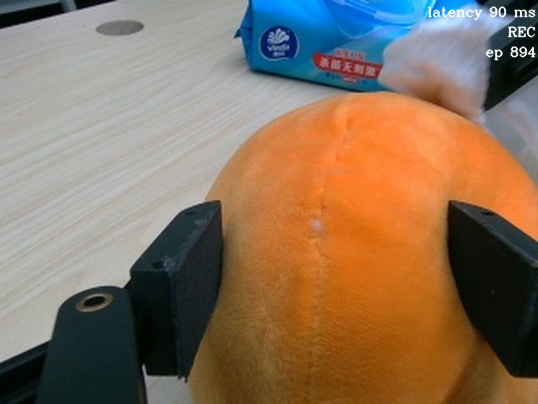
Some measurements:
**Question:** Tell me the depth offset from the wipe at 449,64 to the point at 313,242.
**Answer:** -3.2 cm

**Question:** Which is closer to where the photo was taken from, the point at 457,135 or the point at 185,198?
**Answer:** the point at 457,135

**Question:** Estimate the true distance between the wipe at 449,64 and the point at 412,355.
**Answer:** 9.2 cm

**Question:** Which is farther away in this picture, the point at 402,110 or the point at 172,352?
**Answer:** the point at 402,110

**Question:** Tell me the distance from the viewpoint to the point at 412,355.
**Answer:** 7.4 cm

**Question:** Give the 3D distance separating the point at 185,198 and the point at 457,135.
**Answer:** 15.8 cm

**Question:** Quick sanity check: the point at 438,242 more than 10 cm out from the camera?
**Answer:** no

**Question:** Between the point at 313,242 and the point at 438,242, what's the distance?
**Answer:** 3.1 cm

